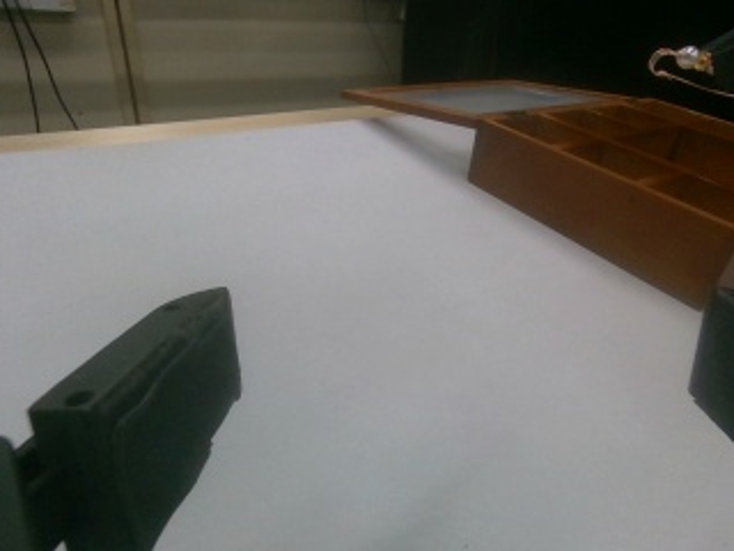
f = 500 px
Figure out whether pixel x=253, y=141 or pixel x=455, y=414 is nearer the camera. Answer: Of pixel x=455, y=414 and pixel x=253, y=141, the camera is closer to pixel x=455, y=414.
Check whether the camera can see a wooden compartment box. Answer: Yes.
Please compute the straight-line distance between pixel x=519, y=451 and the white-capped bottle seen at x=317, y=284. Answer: There isn't a white-capped bottle in this view.
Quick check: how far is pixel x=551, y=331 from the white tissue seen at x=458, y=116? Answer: I'd need a view that shows the white tissue, and this one doesn't.
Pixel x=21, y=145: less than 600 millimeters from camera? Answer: Yes.
